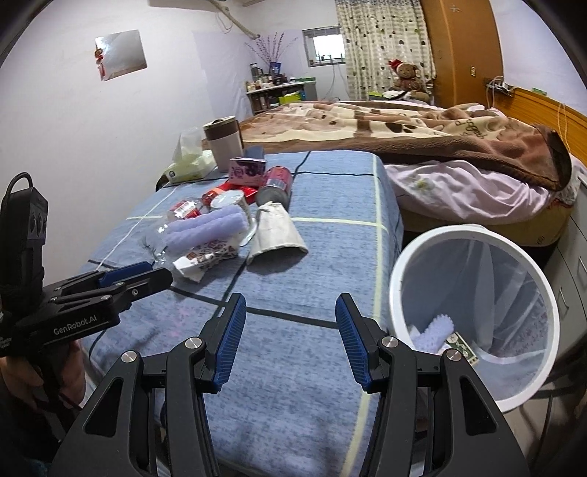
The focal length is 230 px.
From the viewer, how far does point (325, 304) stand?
21.1 cm

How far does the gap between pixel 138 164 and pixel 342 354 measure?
5.289ft

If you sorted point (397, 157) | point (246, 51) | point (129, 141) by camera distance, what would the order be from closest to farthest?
point (397, 157) → point (129, 141) → point (246, 51)

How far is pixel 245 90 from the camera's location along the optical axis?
213.9 centimetres

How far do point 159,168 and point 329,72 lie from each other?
216.2cm

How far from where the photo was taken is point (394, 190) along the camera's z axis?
0.537 meters

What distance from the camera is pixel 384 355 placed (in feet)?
0.225

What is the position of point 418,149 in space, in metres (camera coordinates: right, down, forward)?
(0.365, -0.264, 0.514)

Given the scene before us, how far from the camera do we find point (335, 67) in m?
2.011

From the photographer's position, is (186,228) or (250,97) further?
(250,97)

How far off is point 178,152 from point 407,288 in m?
0.605

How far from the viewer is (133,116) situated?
1072 mm

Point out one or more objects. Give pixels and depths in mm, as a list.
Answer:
- white bin (473, 312): 256 mm

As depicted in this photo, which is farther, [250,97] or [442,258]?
[250,97]

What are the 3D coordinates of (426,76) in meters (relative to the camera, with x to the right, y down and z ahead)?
(1.498, -1.806, 1.573)

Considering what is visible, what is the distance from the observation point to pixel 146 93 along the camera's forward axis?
1099 millimetres

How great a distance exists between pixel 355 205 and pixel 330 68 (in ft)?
8.776

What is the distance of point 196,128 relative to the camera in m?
0.506
